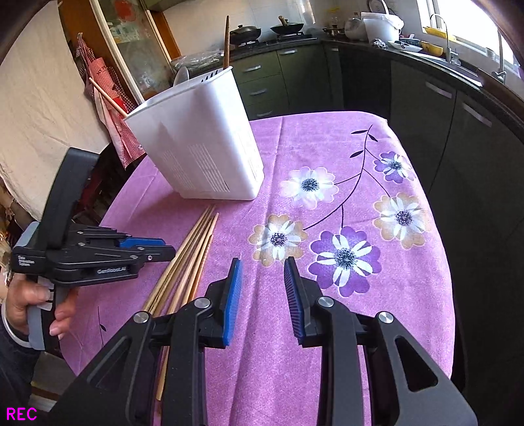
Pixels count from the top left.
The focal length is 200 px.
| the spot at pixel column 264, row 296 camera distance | 17.9 centimeters |
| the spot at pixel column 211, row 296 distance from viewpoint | 8.6 centimeters |
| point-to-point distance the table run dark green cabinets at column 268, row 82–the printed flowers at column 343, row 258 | 168.8 centimeters |
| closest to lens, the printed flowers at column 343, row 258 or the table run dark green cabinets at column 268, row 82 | the printed flowers |
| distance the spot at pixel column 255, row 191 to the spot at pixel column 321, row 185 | 8.3 centimeters |
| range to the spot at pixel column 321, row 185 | 24.5 centimeters |
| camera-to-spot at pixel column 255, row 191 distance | 25.4 centimeters |
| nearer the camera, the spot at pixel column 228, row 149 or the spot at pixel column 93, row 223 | the spot at pixel column 228, row 149 |
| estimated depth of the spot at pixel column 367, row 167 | 24.2 centimeters |
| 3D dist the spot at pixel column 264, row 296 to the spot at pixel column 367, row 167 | 20.9 centimeters |
